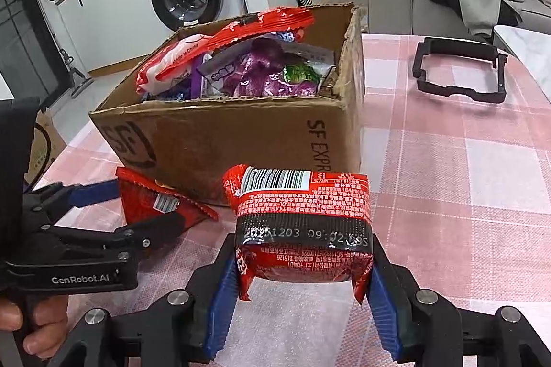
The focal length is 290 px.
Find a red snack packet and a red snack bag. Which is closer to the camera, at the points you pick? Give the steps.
Red snack packet: at (302, 217), depth ~ 9.8 cm
Red snack bag: at (144, 198), depth ~ 19.6 cm
Depths: 9.8 < 19.6
Closer: red snack packet
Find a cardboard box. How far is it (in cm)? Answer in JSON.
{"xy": [230, 136], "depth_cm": 17.8}
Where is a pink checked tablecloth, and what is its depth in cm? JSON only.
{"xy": [479, 198], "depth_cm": 21.1}
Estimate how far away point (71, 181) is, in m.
0.328
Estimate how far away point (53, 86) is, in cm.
198.1
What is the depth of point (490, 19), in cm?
90.2
